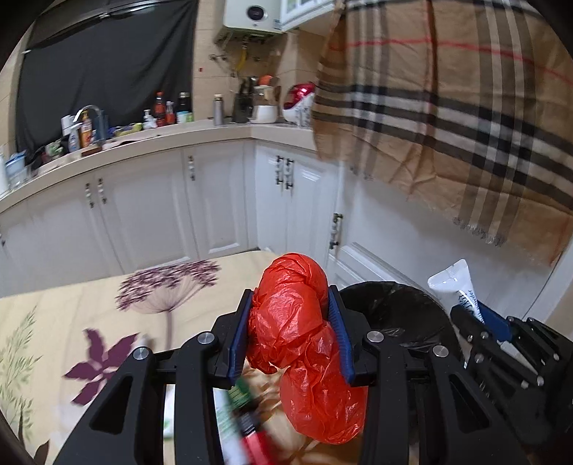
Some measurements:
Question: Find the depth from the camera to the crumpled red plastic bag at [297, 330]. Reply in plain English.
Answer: Measured from the camera, the crumpled red plastic bag at [297, 330] is 84 mm away.

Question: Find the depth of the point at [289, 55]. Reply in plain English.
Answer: Measured from the camera, the point at [289, 55] is 1100 mm away.

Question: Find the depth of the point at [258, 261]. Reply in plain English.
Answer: Measured from the camera, the point at [258, 261] is 346 mm away.

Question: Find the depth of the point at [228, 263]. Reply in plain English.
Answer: Measured from the camera, the point at [228, 263] is 339 mm away.

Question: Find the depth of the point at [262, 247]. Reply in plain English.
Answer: Measured from the camera, the point at [262, 247] is 1272 mm away.

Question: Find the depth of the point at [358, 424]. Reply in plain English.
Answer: Measured from the camera, the point at [358, 424] is 64 mm away.

